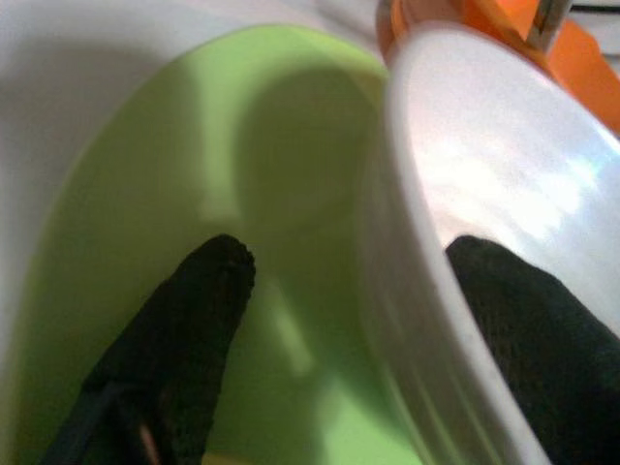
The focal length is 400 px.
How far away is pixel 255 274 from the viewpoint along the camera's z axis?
102mm

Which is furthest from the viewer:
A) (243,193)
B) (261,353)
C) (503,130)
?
(503,130)

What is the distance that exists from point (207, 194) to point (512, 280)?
0.262 ft

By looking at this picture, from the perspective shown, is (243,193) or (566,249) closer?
(243,193)

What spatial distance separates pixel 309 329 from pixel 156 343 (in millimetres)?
47

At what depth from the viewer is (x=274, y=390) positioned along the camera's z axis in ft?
0.295

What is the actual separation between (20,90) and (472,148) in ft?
0.469

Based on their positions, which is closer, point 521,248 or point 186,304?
point 186,304

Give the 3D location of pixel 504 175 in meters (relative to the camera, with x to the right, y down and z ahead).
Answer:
(0.071, -0.021, 0.143)

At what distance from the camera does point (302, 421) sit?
0.092 m

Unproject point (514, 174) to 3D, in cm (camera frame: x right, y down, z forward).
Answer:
(7.6, -2.2, 14.5)

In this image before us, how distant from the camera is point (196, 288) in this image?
7.2cm

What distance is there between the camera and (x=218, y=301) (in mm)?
77

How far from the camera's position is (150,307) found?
6.7 centimetres

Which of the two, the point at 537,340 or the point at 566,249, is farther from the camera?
the point at 566,249

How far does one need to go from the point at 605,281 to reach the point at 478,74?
97 mm

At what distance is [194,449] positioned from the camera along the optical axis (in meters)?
0.067

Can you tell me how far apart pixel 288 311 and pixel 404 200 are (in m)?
0.050

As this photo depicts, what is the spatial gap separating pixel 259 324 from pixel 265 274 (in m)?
0.013

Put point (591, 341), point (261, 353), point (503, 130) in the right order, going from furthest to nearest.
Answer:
point (503, 130), point (261, 353), point (591, 341)

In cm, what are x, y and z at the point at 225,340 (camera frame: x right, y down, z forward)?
(-1.8, 2.2, 7.9)

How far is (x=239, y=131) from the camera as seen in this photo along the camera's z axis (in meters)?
0.123

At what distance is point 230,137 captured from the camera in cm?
12.1
